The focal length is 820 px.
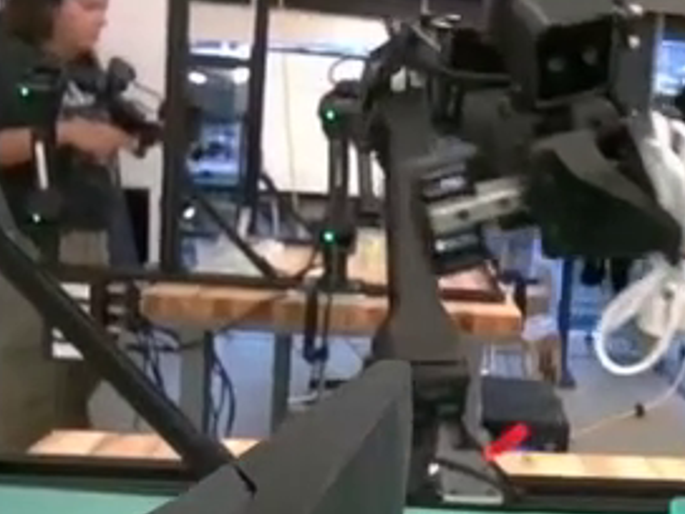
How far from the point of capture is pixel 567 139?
35.0 cm

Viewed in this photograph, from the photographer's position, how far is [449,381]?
2.202 ft

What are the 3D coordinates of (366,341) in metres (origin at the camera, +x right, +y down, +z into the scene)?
(0.054, 0.166, 1.648)

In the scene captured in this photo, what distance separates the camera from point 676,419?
3441mm

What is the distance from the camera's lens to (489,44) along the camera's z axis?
0.451 metres

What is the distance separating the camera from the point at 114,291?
182.5 cm

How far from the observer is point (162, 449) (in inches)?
31.61

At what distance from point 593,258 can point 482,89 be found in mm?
145

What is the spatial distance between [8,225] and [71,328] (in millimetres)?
96

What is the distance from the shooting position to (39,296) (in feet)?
2.271

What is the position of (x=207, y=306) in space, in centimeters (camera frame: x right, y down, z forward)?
(-25.3, 9.7, 170.6)

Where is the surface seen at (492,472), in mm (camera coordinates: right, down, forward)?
(131, 187, 700)

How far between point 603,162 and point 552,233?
39mm

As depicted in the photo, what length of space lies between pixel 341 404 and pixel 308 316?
1.571 meters

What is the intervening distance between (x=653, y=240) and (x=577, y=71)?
0.098 m

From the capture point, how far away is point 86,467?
2.491 feet

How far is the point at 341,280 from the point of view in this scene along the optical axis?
1.708 meters

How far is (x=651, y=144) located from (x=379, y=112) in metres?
0.396
